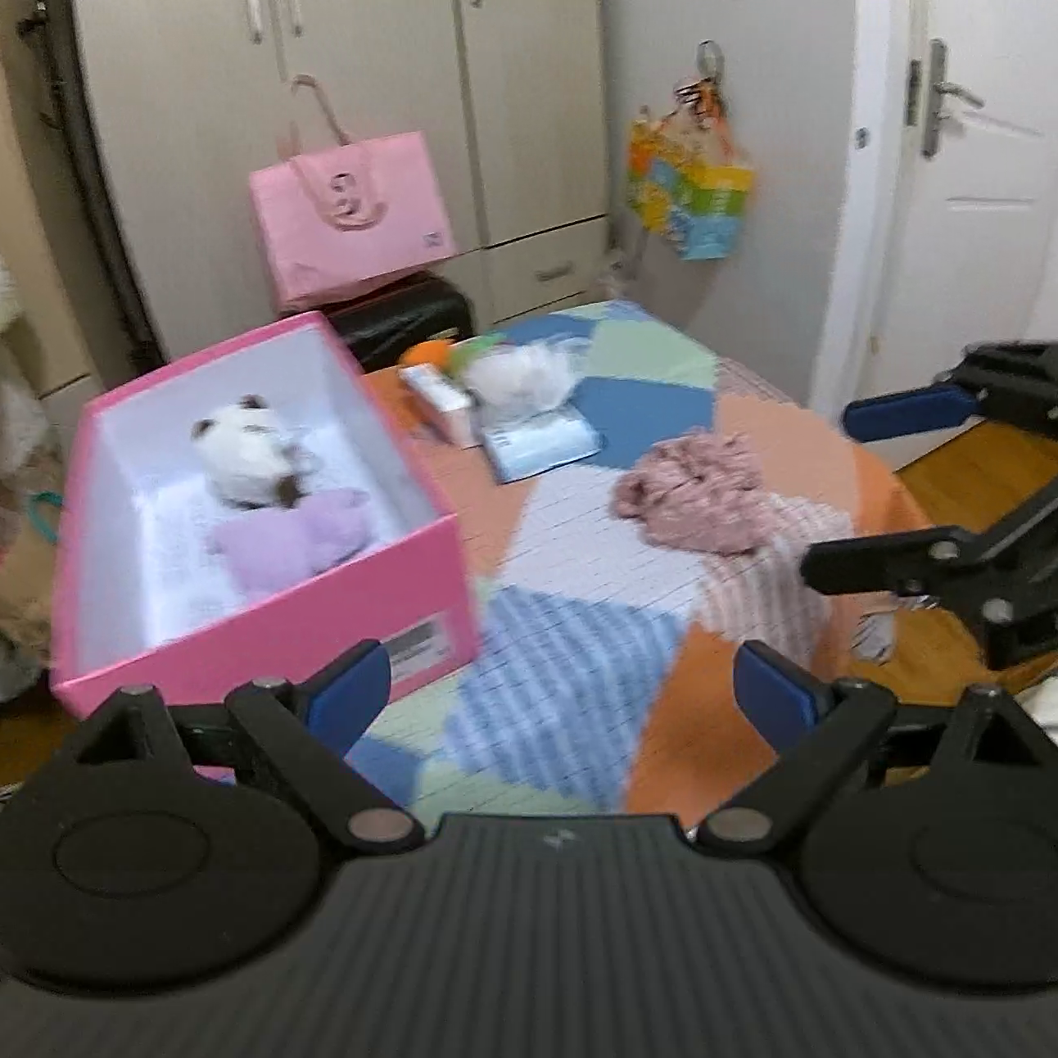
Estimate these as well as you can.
(1) How wide is the pink floral cloth, so I know how far to open the claw, in mm? Roughly is fine.
Solution: around 104mm
(2) Any idea how far the pink floral cloth at pixel x=696, y=493 is from the pink tote bag at pixel x=354, y=216, in mm? Roughly is fine.
Solution: around 846mm
